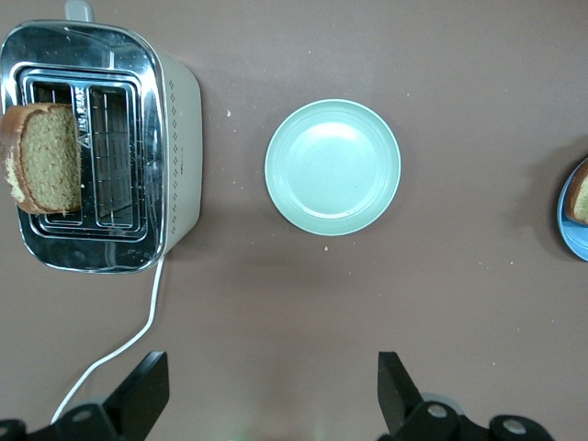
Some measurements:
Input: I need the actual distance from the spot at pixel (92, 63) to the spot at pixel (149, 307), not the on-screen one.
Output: 38.8 cm
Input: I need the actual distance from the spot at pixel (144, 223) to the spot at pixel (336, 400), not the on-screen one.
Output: 47.8 cm
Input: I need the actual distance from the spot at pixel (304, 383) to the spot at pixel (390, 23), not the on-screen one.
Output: 59.2 cm
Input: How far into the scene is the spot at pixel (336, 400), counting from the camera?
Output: 64.1 cm
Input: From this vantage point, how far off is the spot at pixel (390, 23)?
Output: 49.5 cm
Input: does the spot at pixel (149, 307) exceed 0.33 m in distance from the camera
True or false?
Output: true
